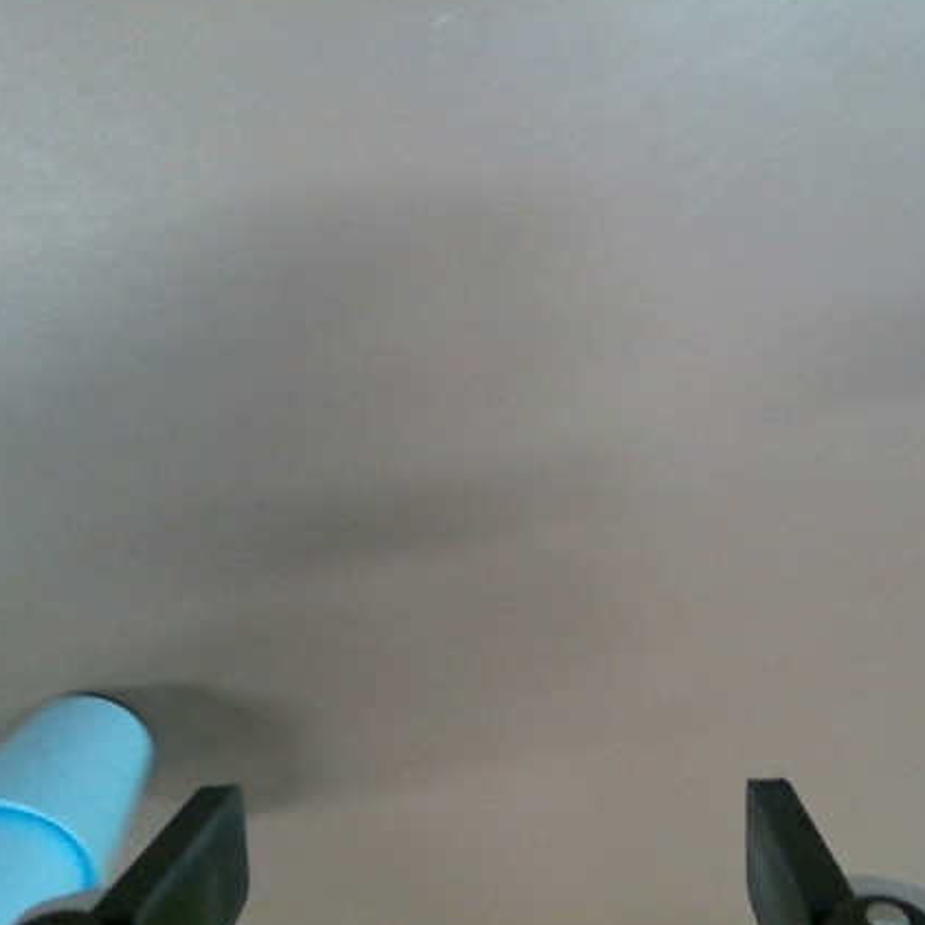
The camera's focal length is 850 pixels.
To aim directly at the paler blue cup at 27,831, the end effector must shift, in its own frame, down.
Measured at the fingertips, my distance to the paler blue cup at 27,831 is 11 inches.
